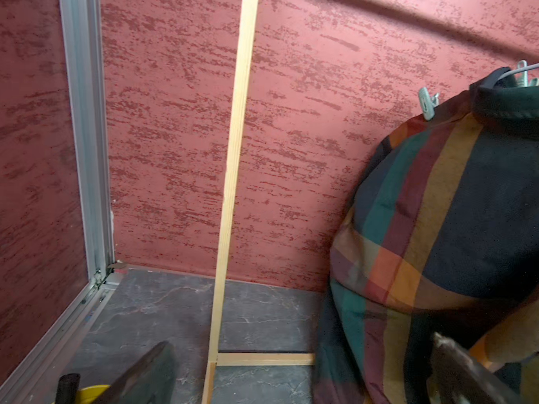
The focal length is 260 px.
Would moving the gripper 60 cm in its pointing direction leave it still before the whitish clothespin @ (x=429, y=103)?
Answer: No.
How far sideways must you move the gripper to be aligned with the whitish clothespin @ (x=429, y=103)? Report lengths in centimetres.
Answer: It comes to 17.5 cm to the right.
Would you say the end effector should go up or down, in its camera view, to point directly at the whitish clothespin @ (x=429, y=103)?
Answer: Needs to go up.
